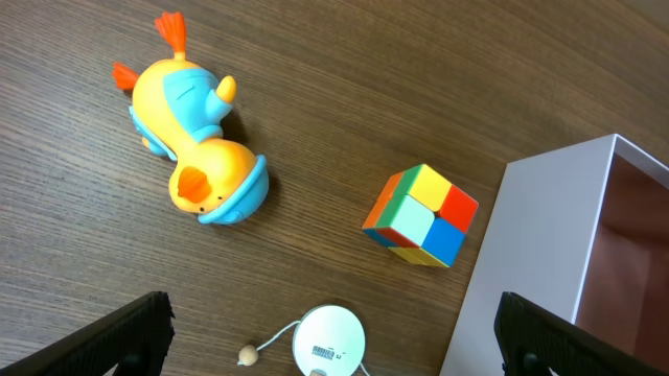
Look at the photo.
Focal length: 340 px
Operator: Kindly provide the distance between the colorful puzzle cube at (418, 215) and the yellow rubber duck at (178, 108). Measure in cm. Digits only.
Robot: 15.5
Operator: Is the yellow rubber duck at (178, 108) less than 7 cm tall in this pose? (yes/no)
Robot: yes
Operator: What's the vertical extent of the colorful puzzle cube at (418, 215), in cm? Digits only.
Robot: 5.0
